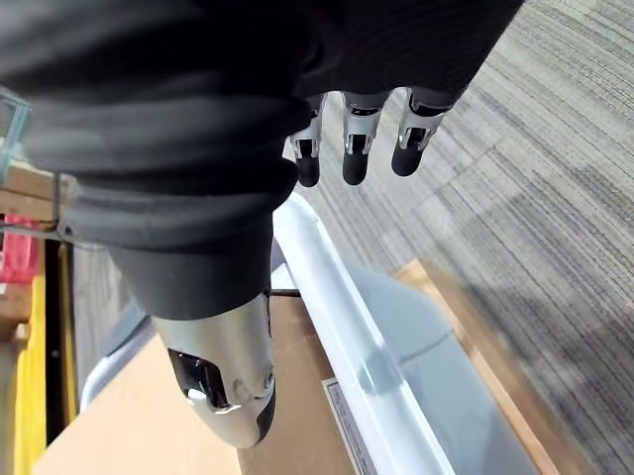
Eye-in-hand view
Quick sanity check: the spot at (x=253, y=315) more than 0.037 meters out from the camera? Yep.
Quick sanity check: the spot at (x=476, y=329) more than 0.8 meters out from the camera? Nope.
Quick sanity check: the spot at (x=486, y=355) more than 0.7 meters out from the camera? Nope.
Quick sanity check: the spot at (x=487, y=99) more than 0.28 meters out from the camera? Yep.
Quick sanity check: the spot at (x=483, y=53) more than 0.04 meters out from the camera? Yep.
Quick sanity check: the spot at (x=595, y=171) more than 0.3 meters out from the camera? Yep.
